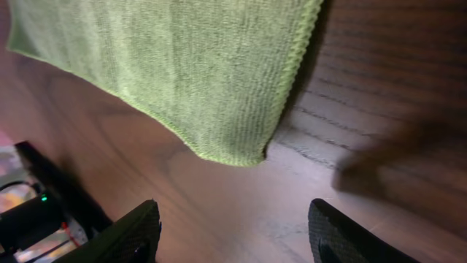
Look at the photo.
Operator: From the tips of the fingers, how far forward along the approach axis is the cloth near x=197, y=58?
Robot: 5.2 centimeters.
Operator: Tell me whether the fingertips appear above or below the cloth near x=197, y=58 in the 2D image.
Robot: Below.
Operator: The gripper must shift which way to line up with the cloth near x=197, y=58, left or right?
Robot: Left.
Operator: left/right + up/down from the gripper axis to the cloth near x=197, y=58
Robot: Left 1.7 centimeters and up 5.4 centimeters.
